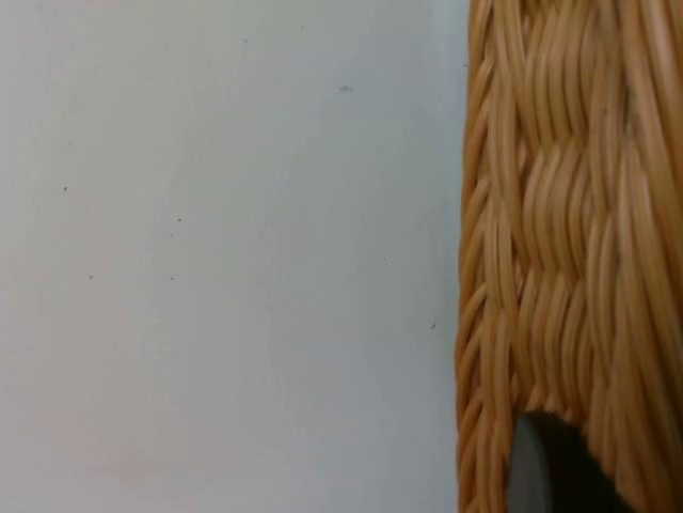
closer: the point at [449, 263] or the point at [93, 305]	The point at [93, 305]
the point at [449, 263] / the point at [154, 376] distance	14.8cm
the point at [180, 93] depth estimate	24.7cm
true distance the point at [65, 377] to the point at [104, 174]	7.1cm
camera-to-point at [19, 394] distance	21.5cm
lens-to-point at [154, 376] distance	23.8cm
the point at [19, 394] to the point at [180, 93] straight line	12.0cm
